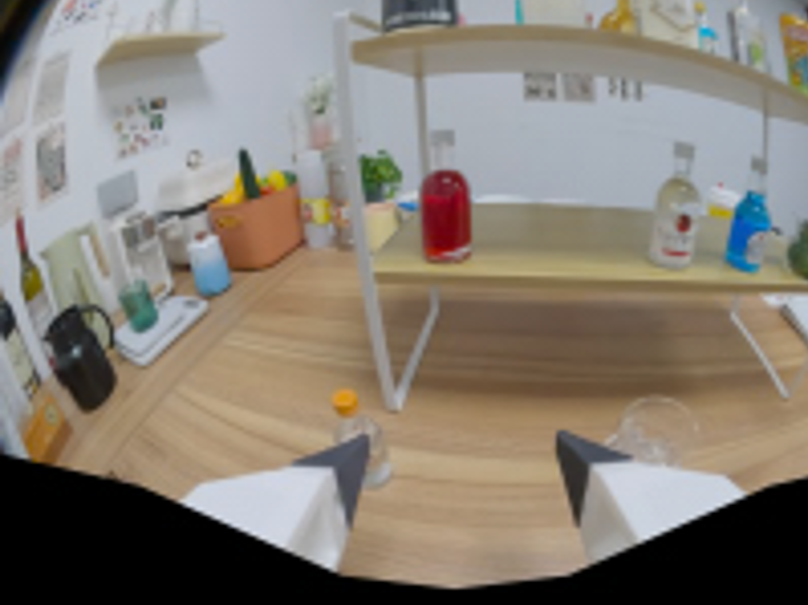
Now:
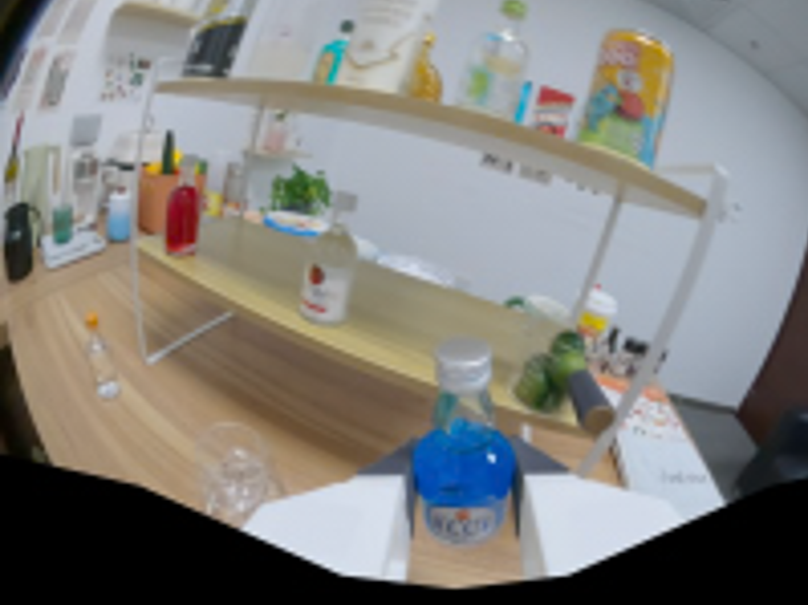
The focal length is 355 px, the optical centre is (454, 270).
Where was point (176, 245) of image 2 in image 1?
[449, 245]
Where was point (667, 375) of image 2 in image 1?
hidden
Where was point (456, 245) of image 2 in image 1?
[525, 182]
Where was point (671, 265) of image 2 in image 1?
[723, 151]
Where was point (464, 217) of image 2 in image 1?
[525, 153]
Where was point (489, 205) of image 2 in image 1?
[544, 135]
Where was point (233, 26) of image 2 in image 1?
out of view
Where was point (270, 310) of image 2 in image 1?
[637, 273]
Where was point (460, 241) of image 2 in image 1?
[528, 177]
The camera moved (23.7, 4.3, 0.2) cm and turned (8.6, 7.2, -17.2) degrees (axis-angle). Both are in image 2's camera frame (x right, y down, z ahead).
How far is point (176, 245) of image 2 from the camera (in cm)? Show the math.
Same point in image 1: (449, 245)
Lens distortion: too large to triangulate
Depth by eye ≈ 26.4 cm
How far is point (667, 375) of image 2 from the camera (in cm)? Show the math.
Same point in image 1: hidden, so can't triangulate
Depth by eye ≈ 210.9 cm
